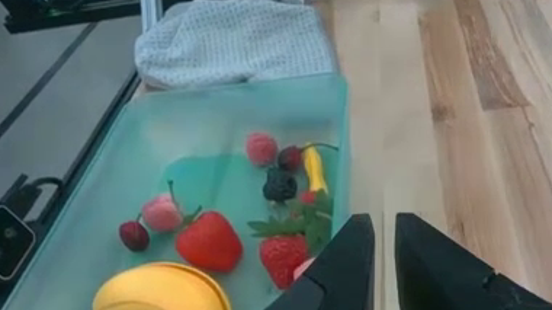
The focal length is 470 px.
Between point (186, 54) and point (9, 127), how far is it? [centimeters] Approximately 203.2 cm
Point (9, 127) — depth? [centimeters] Approximately 225.9 cm
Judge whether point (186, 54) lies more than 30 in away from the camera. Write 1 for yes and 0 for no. 0
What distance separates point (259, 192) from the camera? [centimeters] Approximately 38.8 cm
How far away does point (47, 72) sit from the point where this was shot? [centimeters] Approximately 260.5 cm
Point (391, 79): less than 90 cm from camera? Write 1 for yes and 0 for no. 1
